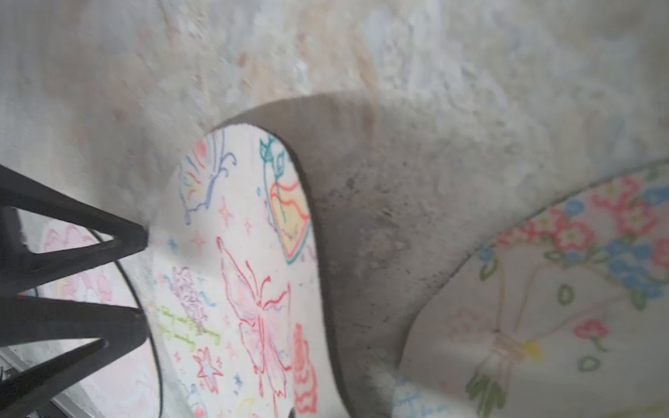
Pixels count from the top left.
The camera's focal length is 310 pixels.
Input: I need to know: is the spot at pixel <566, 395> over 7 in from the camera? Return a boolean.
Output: False
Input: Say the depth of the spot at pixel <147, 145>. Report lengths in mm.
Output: About 155 mm.
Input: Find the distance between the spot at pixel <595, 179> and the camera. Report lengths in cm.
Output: About 7.5 cm.
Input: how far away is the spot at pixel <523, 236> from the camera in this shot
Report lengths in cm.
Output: About 8.3 cm.
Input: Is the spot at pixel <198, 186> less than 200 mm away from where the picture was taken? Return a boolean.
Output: True
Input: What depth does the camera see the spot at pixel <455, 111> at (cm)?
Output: About 8.7 cm.
